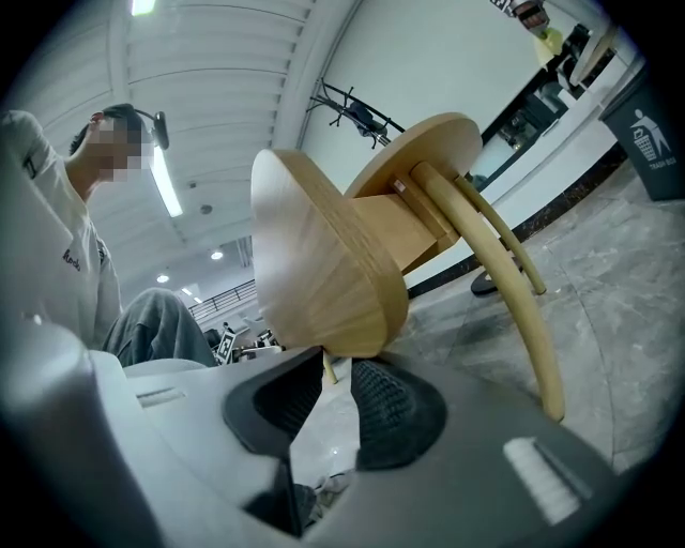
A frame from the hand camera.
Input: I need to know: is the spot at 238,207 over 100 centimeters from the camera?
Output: yes
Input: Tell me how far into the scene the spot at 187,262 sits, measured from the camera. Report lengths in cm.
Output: Roughly 427.6 centimeters from the viewpoint.
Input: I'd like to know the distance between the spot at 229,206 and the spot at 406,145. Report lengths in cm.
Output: My estimate is 337.3 centimeters.
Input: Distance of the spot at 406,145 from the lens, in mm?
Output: 141 millimeters.
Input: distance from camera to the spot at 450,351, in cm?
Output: Around 43.9 centimeters.
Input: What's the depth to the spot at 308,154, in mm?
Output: 2014 millimeters from the camera.
